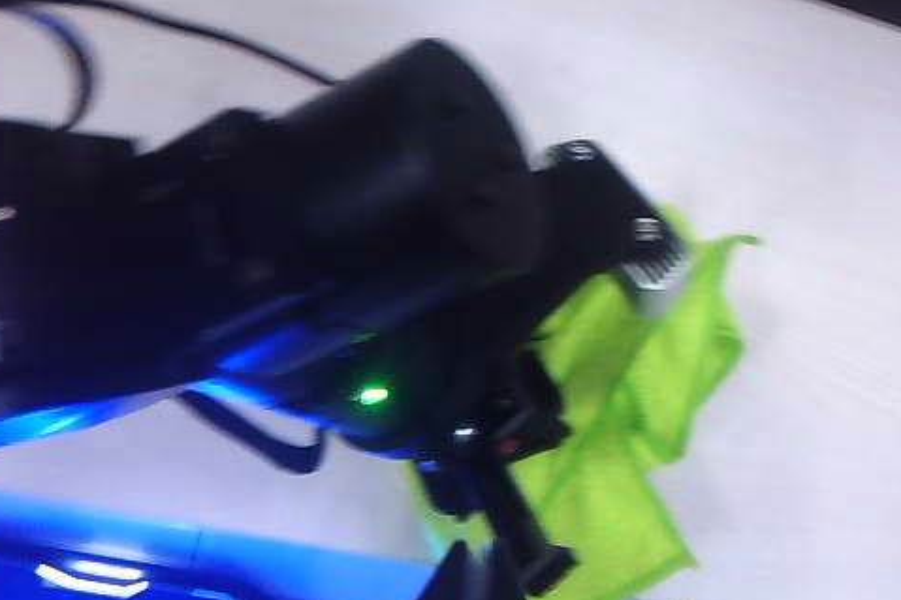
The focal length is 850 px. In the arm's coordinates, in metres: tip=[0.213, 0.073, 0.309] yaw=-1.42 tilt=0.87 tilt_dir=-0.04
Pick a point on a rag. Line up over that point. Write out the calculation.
Rag: at (649, 371)
Where the gripper would land: (391, 499)
Offset right in the picture ≈ 0.102 m
Offset up in the picture ≈ 0.053 m
Picture right, in the arm's axes = (cos(yaw), sin(yaw)) = (cos(-1.42), sin(-1.42)) = (0.150, -0.989)
Picture up, in the arm's axes = (-sin(yaw), cos(yaw)) = (0.989, 0.150)
Move = offset right × picture right + offset up × picture up = 0.102 × (0.150, -0.989) + 0.053 × (0.989, 0.150) = (0.068, -0.093) m
New position = tip + move = (0.213, 0.073) + (0.068, -0.093) = (0.281, -0.020) m
Distance to move = √(0.068² + (-0.093)²) = 0.115 m
Lined up to begin with (within 0.02 m)? 0.115 ≥ 0.02, so no
